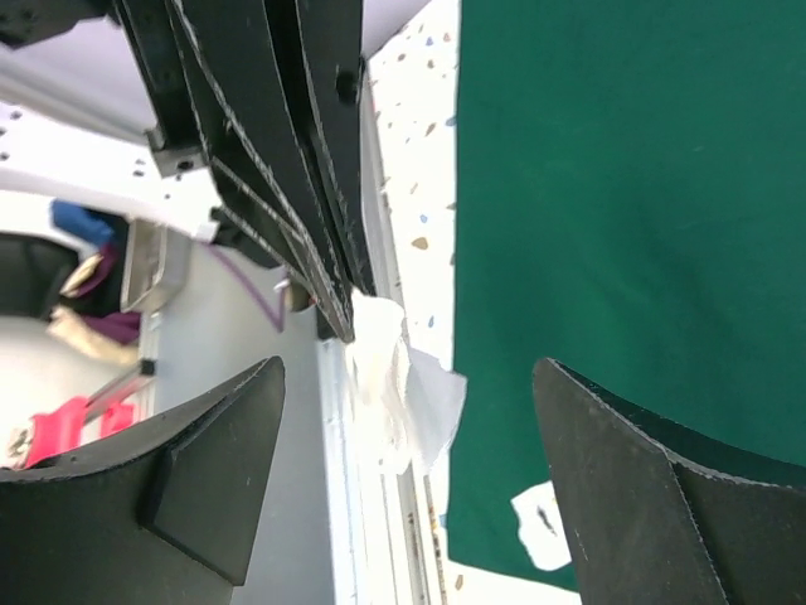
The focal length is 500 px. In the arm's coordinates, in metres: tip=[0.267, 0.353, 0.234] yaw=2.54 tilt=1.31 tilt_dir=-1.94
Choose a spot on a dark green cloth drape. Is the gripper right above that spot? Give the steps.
Dark green cloth drape: pixel (605, 189)
Going straight down, the gripper lands at: (413, 371)
Gap right in the image ≈ 0.002 m
Gap up in the image ≈ 0.169 m
Image right, in the arm's axes = (cos(yaw), sin(yaw)) = (cos(2.54), sin(2.54)) = (-0.824, 0.566)
Image up, in the arm's axes = (-sin(yaw), cos(yaw)) = (-0.566, -0.824)
Move = gap right × image right + gap up × image up = 0.002 × (-0.824, 0.566) + 0.169 × (-0.566, -0.824) = (-0.097, -0.138) m
New position = tip + move = (0.267, 0.353) + (-0.097, -0.138) = (0.170, 0.215) m
Distance to move = √((-0.097)² + (-0.138)²) = 0.169 m
Lined up (within 0.02 m)? 0.169 ≥ 0.02, so no
